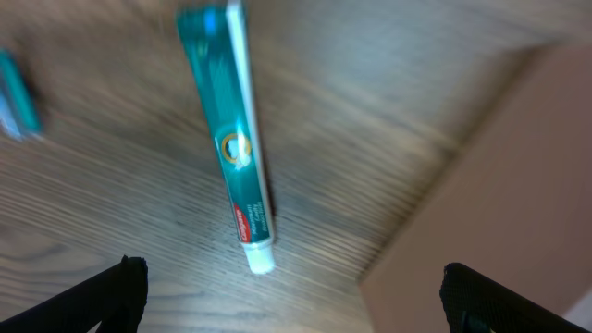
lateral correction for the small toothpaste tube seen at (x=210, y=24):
left
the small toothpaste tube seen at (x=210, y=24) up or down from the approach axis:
up
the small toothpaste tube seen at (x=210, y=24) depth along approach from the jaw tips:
8.0 cm
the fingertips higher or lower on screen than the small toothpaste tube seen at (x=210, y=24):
lower
